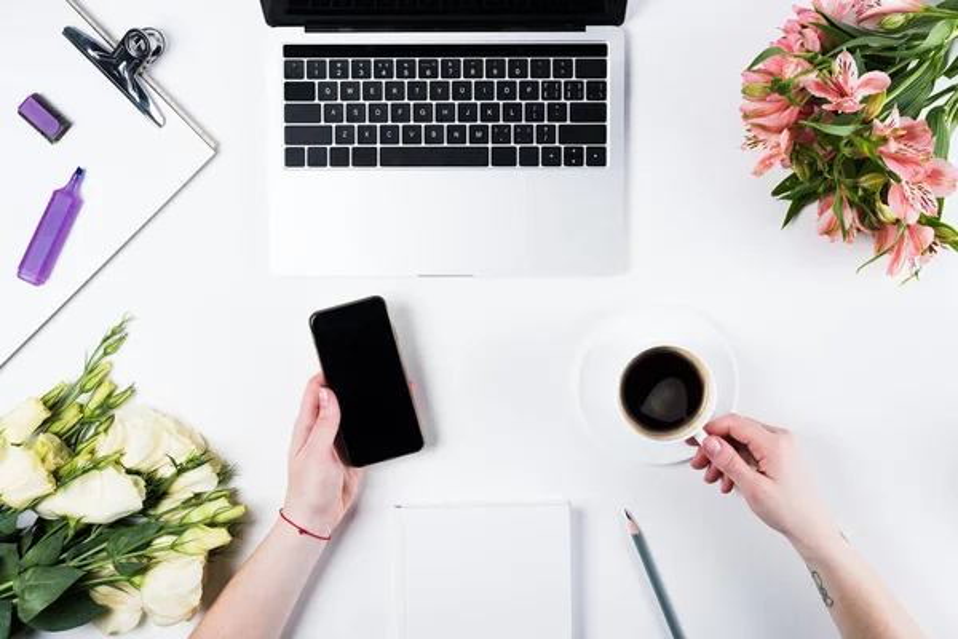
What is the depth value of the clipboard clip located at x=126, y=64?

932mm

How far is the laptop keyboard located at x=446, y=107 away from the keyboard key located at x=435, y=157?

43mm

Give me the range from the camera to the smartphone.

936mm

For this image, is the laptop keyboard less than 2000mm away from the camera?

yes

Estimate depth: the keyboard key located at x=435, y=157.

928mm

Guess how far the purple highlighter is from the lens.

936mm

